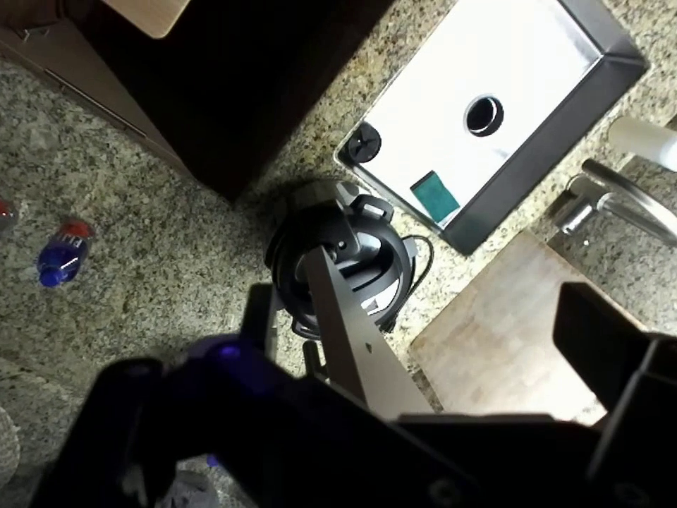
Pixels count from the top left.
### closer to camera: point column 376, row 319 or point column 73, row 354?
[A] point column 376, row 319
[B] point column 73, row 354
A

### closer to camera: point column 465, row 123 or point column 178, row 260?
[A] point column 178, row 260
[B] point column 465, row 123
A

### What's the spatial distance between point column 376, row 319 and point column 465, row 123?
[A] 56.7 cm
[B] 118.3 cm
A

### Estimate the true distance between point column 484, row 276 and point column 73, row 354.
[A] 51.2 cm
[B] 91.5 cm
[C] 28.7 cm
B

